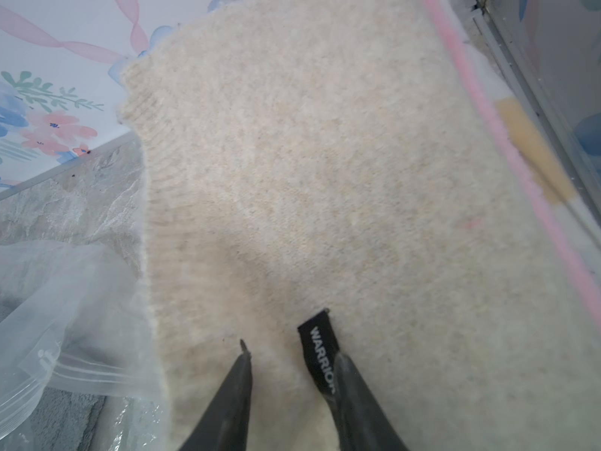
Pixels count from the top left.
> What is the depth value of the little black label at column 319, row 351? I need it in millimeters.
Somewhere near 104 mm.
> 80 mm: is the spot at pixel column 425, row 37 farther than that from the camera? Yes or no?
yes
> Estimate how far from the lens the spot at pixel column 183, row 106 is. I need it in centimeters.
Somewhere near 15.9 cm.
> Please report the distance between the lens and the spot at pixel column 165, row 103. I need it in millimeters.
163 mm.
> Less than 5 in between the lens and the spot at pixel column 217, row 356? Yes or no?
yes
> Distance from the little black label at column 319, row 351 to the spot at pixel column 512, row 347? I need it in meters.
It's about 0.071 m.
